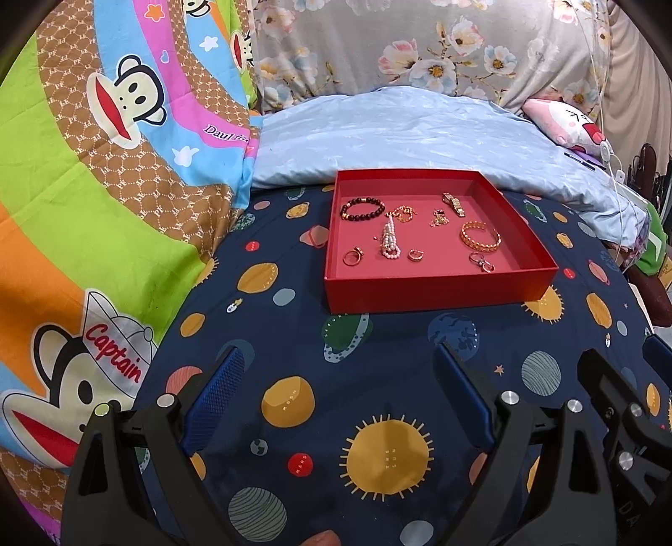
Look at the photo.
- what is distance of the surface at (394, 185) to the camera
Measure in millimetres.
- Somewhere near 394 millimetres.
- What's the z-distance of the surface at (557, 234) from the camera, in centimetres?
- About 30.6 centimetres.
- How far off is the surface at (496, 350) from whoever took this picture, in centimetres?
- Looks like 19.9 centimetres.
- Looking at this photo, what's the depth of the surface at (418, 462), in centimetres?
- It's 14.6 centimetres away.
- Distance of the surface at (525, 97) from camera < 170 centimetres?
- yes
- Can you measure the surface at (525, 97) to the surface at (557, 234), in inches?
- Close to 39.7 inches.
